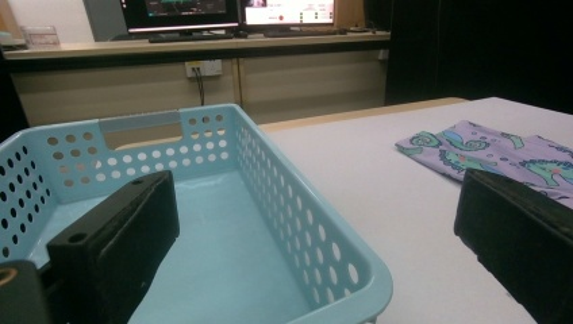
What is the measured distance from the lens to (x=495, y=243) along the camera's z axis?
0.076 metres

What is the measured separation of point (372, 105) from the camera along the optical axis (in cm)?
196.5

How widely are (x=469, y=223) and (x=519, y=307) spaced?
6.61 inches

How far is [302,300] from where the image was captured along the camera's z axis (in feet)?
0.655

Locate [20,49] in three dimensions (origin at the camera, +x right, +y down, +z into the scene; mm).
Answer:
(-1087, -462, 1192)

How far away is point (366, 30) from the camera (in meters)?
1.813

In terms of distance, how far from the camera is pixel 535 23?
38.82 inches

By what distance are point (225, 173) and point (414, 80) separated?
4.525ft

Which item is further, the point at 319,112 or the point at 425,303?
the point at 319,112

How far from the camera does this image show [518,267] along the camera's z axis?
2.73 inches

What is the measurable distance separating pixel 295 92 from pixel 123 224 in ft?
5.480

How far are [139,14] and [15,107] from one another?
2.813 feet

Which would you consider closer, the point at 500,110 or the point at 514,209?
the point at 514,209

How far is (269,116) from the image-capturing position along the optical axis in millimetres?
1673

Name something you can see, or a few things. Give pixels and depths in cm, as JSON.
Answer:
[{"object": "cloth", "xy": [487, 153], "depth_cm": 37.5}, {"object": "basket", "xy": [318, 223], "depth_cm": 16.2}]

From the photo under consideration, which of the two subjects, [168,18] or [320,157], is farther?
[168,18]

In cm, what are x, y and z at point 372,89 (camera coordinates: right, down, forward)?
(55.8, -47.3, 191.2)

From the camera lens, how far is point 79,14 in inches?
86.22
